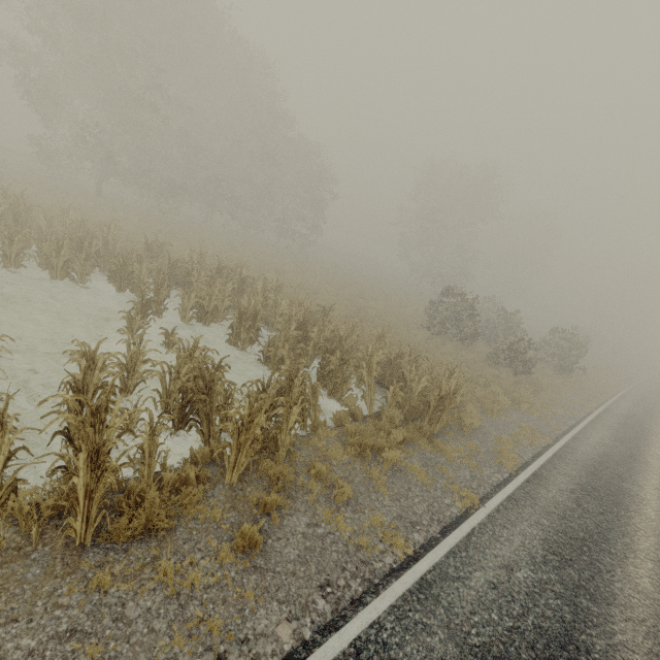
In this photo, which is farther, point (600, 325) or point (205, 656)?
point (600, 325)

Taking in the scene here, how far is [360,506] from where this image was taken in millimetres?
6250

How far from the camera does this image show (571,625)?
5125 mm

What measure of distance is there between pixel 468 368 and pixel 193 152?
2838 centimetres

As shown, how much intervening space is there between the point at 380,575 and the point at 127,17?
1288 inches

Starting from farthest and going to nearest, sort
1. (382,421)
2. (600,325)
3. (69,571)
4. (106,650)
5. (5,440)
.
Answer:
(600,325), (382,421), (5,440), (69,571), (106,650)

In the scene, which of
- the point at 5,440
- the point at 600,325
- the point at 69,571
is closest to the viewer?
the point at 69,571

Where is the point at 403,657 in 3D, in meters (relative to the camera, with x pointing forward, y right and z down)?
(4.00, 0.89, 3.97)

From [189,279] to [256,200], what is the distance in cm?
2535

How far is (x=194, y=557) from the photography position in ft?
14.5

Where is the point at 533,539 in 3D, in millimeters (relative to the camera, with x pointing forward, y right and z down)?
(6707, 4139, 4265)

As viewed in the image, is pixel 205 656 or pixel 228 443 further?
pixel 228 443

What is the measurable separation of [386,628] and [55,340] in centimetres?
1029

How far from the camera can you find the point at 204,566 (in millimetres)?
4371

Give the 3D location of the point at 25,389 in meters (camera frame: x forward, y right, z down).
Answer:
(7.19, -6.64, 1.29)

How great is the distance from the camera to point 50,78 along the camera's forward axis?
21531mm

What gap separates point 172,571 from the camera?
406 cm

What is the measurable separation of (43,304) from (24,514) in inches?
358
